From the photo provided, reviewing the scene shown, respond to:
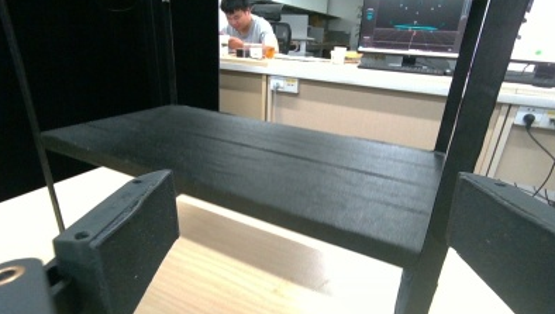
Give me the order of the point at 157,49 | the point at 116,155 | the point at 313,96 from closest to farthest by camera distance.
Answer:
the point at 116,155 → the point at 157,49 → the point at 313,96

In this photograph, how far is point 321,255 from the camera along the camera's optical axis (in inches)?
16.73

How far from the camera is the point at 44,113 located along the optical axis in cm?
116.3

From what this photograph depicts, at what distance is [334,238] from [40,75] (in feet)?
4.466

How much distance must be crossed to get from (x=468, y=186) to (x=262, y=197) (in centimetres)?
13.3

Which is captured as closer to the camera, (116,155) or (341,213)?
(341,213)

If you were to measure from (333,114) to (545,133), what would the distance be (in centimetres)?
92.1

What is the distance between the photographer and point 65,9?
3.930ft

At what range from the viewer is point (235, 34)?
228.0 centimetres

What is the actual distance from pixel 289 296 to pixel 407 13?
1804 mm

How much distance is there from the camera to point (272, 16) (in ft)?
7.830

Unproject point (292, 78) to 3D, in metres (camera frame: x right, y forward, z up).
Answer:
(0.082, 1.688, 0.432)

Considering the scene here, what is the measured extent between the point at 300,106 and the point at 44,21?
45.89 inches

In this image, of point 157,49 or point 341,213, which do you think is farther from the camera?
point 157,49

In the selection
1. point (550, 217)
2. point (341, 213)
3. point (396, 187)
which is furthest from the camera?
point (396, 187)

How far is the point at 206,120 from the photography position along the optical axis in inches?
14.56

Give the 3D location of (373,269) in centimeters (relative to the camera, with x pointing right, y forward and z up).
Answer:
(12.9, 40.4, -15.1)

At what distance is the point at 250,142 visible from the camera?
303 millimetres

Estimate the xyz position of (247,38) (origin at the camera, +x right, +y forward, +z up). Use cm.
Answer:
(-22.1, 226.7, 86.9)

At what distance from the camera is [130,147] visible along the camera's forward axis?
0.277 m

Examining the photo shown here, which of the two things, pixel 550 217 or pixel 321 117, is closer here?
pixel 550 217

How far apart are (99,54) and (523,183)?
196.1 cm

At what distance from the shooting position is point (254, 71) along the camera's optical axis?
174.8cm
